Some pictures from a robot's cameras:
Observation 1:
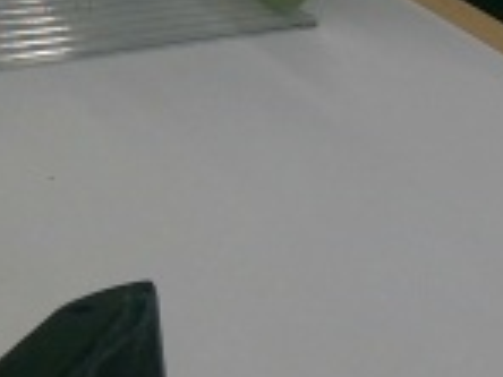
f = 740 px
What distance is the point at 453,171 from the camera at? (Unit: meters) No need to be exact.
About 0.34 m.
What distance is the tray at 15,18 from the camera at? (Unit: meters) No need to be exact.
About 0.38 m.
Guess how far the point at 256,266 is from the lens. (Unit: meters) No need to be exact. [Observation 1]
About 0.27 m.
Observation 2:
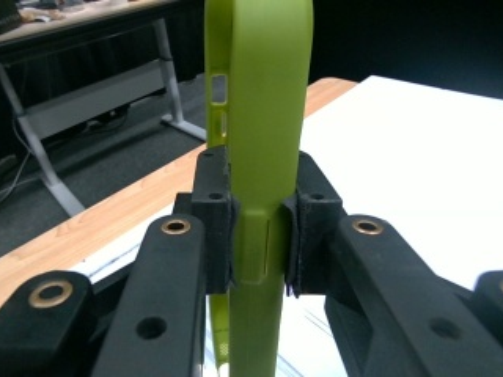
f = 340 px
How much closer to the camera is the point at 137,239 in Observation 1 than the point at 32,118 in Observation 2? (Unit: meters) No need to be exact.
1.15 m.
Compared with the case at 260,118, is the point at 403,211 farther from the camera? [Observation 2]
Yes.
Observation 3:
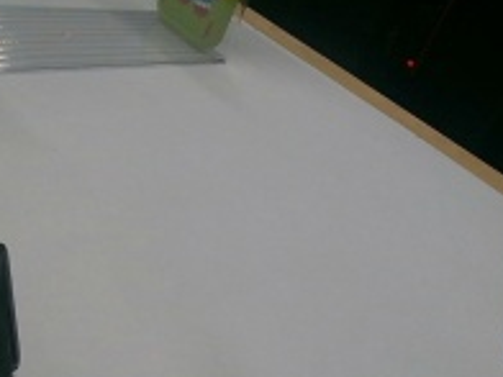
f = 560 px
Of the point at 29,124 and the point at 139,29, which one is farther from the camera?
The point at 139,29.
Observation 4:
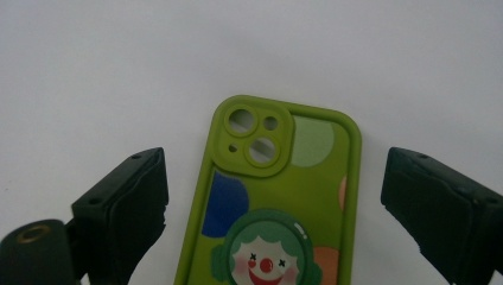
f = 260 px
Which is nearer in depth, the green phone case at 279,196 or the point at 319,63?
The green phone case at 279,196.
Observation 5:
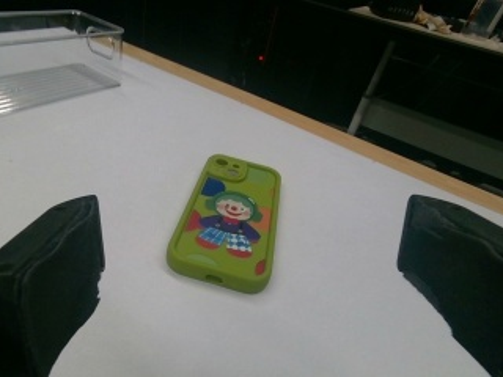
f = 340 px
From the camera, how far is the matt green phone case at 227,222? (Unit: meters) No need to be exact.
About 0.27 m.
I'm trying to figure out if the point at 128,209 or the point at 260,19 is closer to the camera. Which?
The point at 128,209.
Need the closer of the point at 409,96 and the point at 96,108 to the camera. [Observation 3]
The point at 96,108.
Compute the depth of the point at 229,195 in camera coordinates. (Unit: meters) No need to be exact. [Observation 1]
About 0.30 m.
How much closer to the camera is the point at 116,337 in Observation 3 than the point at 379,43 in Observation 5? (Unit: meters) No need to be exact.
1.35 m.
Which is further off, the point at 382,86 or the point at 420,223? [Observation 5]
The point at 382,86.
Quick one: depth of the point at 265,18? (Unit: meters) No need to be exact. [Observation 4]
About 0.16 m.
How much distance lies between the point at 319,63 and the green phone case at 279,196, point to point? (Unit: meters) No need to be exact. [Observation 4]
About 0.08 m.
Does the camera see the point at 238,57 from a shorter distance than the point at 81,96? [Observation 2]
Yes.
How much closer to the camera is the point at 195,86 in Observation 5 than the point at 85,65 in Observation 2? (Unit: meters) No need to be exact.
1.24 m.
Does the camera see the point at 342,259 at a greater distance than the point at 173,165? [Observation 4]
No.
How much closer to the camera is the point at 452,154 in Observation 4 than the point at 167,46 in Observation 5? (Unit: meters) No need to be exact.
1.46 m.
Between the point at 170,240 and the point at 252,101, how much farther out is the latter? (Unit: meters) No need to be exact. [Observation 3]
About 0.16 m.
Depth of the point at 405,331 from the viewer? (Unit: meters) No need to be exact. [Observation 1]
About 0.25 m.
